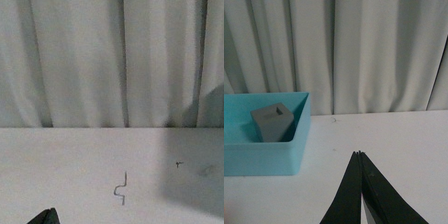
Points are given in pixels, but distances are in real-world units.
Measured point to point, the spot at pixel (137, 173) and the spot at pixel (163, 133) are 118 millimetres apart.
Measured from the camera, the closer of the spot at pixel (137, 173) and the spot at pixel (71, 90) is the spot at pixel (137, 173).
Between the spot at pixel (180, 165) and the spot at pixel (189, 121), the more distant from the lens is the spot at pixel (189, 121).
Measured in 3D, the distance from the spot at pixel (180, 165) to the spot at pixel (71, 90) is 220 millimetres.
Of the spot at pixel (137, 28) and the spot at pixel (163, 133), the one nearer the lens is the spot at pixel (137, 28).
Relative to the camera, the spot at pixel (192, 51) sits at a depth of 561 millimetres.
